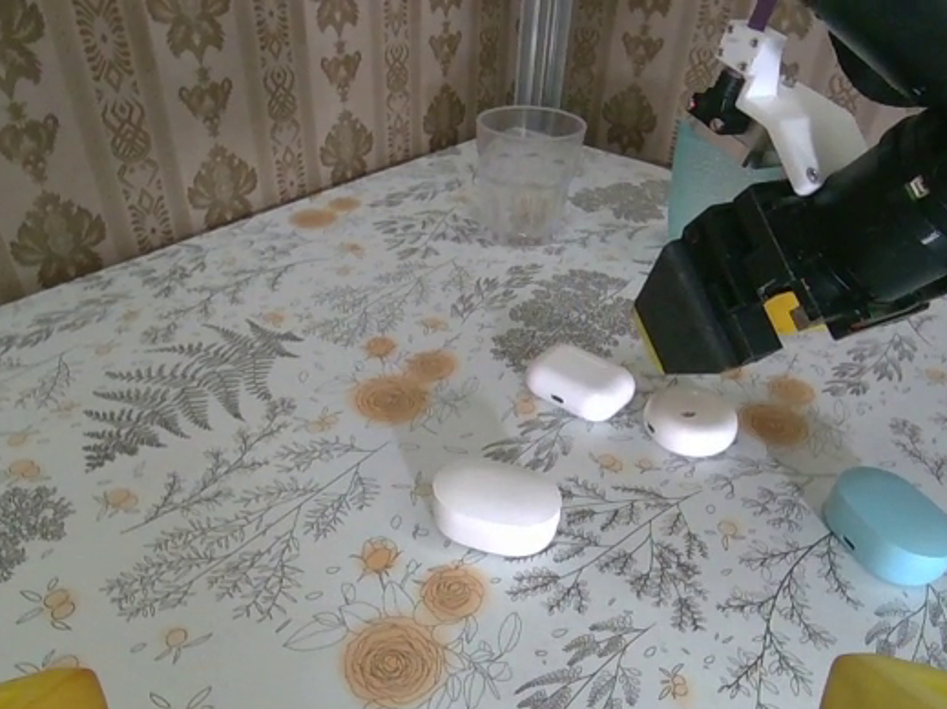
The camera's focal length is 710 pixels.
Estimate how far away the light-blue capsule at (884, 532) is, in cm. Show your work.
Real size ≈ 4.5 cm
Edge pixels: (858, 563), (921, 492)
Size in the image = √((921 - 858)² + (563 - 492)²) = 95 px
Distance = focal length × real size / size in the image = 710 × 4.5 / 95 = 33.6 cm
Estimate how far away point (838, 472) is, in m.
0.375
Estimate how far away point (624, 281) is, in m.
0.535
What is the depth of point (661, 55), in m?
0.739
